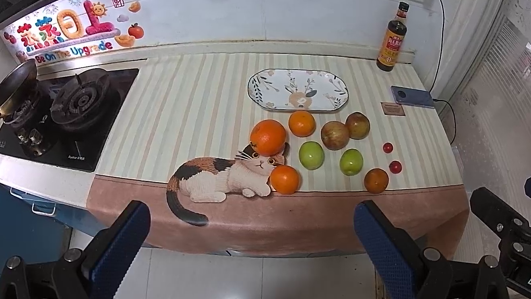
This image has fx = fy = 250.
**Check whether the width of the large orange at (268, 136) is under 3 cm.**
no

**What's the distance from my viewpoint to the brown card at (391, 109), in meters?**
About 0.628 m.

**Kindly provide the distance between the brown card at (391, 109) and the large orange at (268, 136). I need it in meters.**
Best guess: 0.390 m.

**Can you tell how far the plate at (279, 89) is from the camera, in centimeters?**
Close to 67.6 cm.

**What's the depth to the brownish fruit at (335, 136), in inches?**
It's roughly 20.6 in from the lens.

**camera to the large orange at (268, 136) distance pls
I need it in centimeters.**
It's roughly 51.6 cm from the lens.

